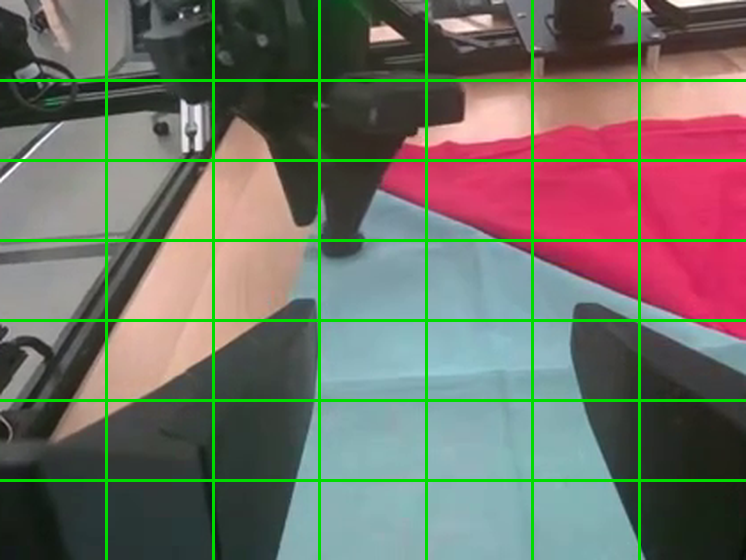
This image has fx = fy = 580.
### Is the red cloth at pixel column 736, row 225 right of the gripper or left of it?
right

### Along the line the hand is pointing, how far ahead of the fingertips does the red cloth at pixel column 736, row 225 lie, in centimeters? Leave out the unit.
21.8

